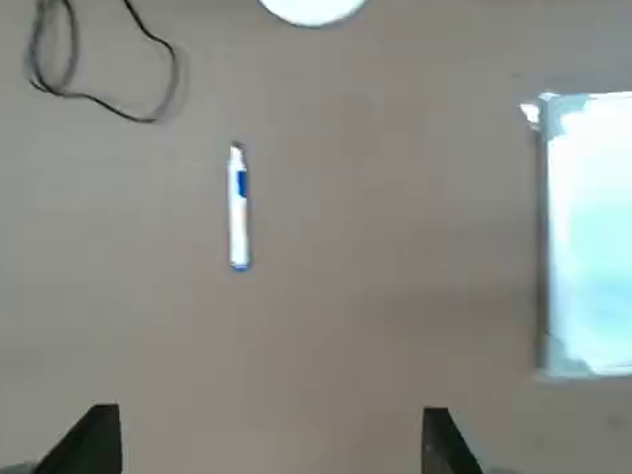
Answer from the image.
<question>What is the distance that the fingertips are from the marker?
A: 0.408 m B: 1.182 m C: 0.581 m D: 0.829 m</question>
<answer>A: 0.408 m</answer>
